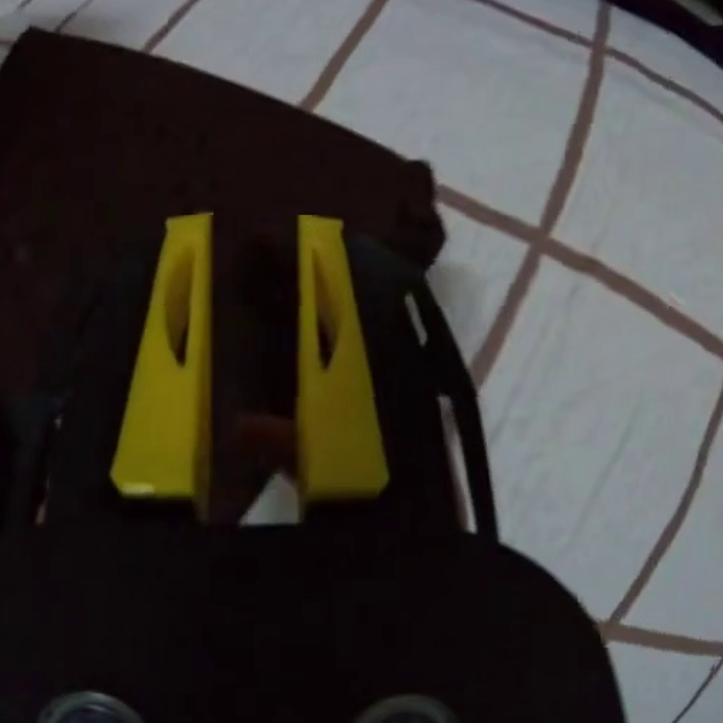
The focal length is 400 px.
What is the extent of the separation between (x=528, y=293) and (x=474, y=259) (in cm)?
5.5

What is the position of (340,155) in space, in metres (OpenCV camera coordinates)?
(-0.013, -0.185, 0.332)

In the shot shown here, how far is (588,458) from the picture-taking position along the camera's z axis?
320 millimetres

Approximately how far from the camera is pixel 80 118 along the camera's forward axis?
1.109 feet

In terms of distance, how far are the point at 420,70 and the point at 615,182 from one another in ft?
0.73

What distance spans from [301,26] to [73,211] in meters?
0.35

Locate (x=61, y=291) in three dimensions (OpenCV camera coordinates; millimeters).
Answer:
(-305, -62, 327)

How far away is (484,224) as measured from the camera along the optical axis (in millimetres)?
333

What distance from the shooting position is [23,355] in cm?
32.6

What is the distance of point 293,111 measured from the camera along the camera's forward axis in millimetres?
337

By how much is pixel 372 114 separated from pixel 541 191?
6.97 inches

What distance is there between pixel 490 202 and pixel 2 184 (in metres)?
0.58

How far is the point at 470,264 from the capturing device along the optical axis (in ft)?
1.09

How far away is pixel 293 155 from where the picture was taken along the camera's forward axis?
0.33 meters

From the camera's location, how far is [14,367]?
32.6cm

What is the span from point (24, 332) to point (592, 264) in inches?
22.37

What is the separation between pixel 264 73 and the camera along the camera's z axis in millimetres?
352

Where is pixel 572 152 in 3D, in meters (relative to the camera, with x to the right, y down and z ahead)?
(0.213, -0.182, 0.328)
